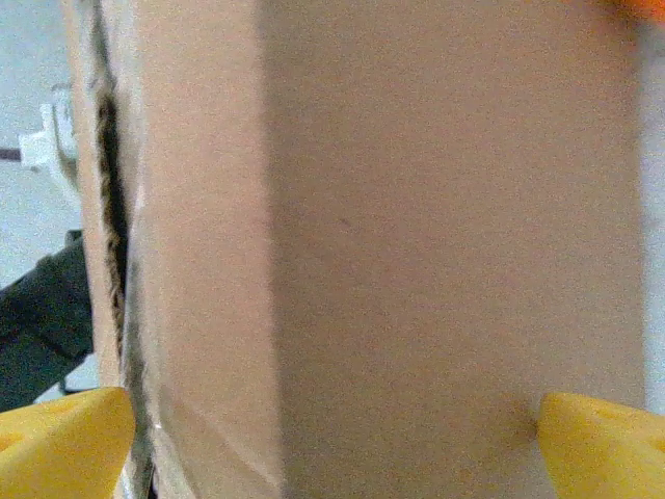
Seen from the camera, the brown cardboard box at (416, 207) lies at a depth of 93 mm.
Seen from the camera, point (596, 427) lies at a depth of 74 mm.
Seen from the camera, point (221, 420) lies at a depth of 83 mm.
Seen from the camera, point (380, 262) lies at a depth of 89 mm.
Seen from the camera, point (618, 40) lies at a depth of 143 mm.
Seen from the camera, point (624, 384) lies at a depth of 140 mm.
